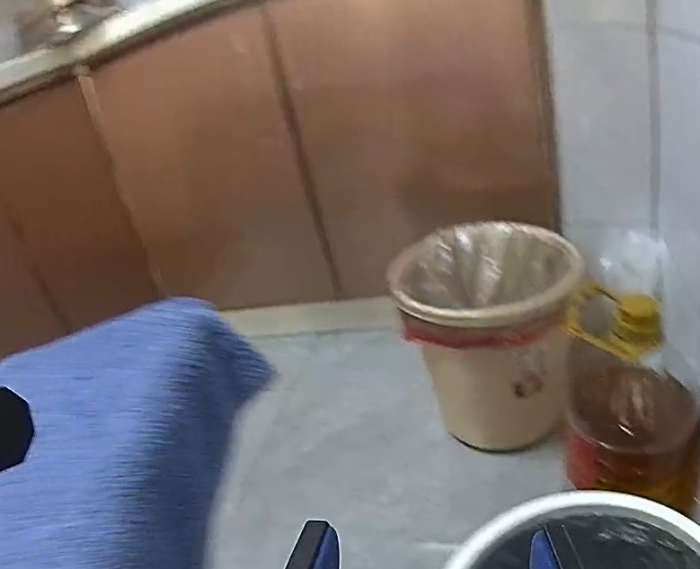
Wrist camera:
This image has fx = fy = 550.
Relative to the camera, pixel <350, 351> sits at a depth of 1.18 metres.
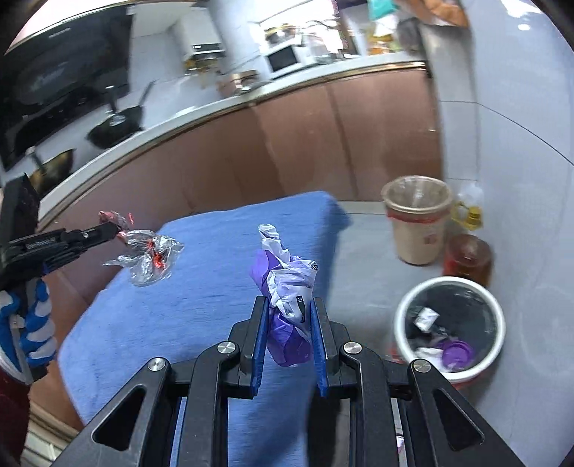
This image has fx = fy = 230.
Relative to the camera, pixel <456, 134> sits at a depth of 0.60 metres.
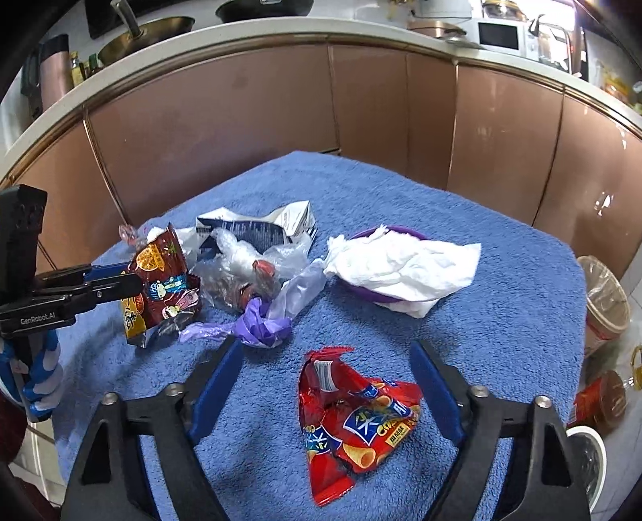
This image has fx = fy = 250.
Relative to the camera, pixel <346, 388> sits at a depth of 0.09 metres.
